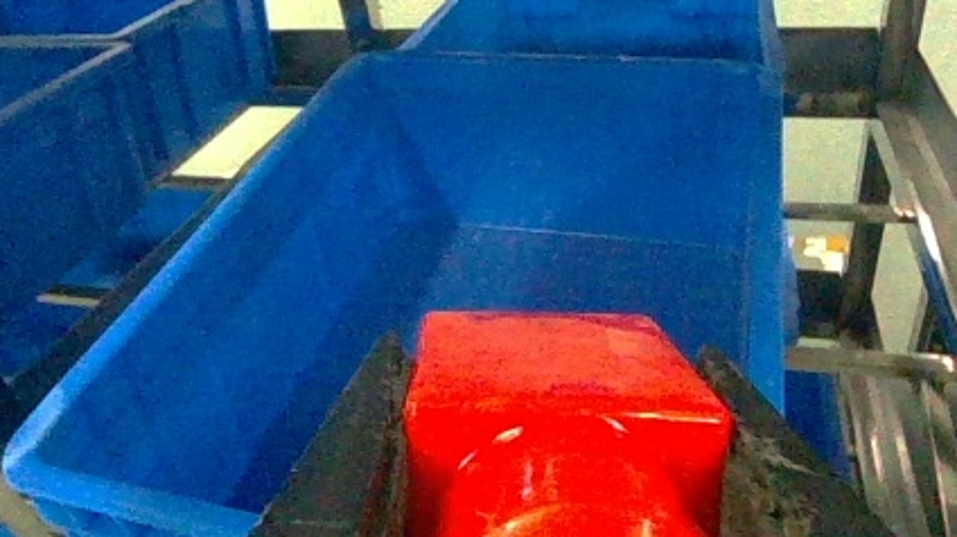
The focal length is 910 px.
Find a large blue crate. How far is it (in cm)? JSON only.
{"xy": [443, 181], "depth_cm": 78.1}
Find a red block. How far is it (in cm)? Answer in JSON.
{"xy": [569, 441], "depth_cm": 8.1}
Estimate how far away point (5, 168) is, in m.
0.748
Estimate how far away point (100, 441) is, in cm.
44.2
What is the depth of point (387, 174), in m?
0.768
